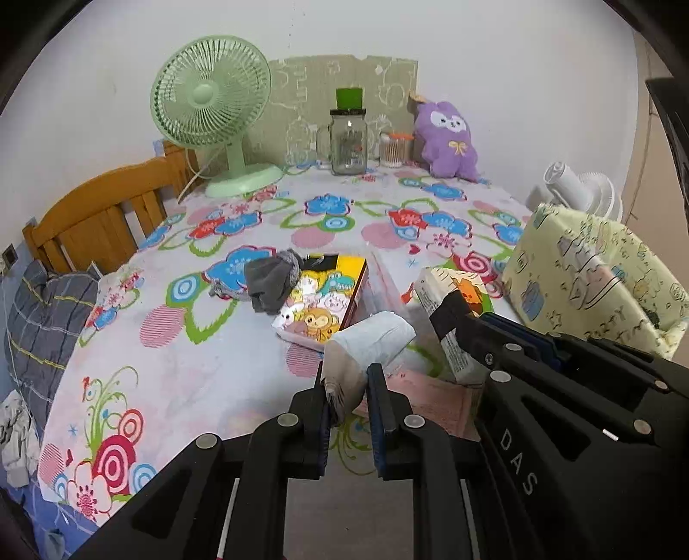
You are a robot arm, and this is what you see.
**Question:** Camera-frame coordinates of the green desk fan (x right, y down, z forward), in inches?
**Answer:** (-10.2, -12.5, 10.7)

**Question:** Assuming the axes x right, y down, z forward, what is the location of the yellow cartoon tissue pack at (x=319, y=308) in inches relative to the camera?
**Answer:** (-0.8, 0.2, 7.3)

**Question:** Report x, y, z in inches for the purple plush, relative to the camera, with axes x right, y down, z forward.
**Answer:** (8.5, -12.4, 18.5)

